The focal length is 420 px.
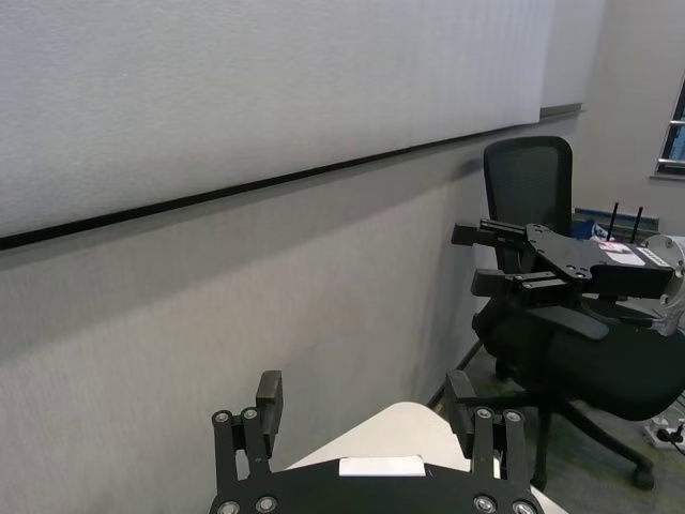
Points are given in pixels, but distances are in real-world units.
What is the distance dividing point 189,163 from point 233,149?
0.072m

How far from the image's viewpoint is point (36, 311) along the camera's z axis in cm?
42.0

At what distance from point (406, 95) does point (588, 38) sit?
5.090ft

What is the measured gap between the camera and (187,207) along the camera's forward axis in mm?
536

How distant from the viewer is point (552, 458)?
137.1 cm

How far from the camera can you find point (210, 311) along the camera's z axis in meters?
0.605

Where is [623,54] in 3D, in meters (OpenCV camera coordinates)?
(1.559, -1.130, 2.270)

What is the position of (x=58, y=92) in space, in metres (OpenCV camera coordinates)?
(-0.250, -0.151, 0.372)

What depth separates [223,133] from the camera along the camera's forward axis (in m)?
0.536

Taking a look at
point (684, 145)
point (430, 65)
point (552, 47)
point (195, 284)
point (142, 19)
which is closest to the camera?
point (142, 19)

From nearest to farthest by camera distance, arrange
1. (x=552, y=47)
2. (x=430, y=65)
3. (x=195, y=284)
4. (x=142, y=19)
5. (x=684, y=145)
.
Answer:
(x=142, y=19), (x=195, y=284), (x=430, y=65), (x=552, y=47), (x=684, y=145)

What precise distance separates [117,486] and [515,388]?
151.2 centimetres

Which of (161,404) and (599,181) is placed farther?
(599,181)

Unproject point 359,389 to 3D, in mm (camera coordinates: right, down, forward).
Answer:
(53, 314, 1031)

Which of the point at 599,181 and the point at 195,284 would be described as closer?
the point at 195,284

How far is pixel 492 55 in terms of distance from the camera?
3.656 feet

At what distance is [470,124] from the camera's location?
110.5 cm

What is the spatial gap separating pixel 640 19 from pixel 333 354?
252.6 cm

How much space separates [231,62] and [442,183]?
74.3 cm

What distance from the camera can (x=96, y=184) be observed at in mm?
422

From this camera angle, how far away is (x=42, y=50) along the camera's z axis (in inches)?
13.97

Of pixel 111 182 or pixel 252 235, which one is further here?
pixel 252 235

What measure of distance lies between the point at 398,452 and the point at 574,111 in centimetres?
212.3
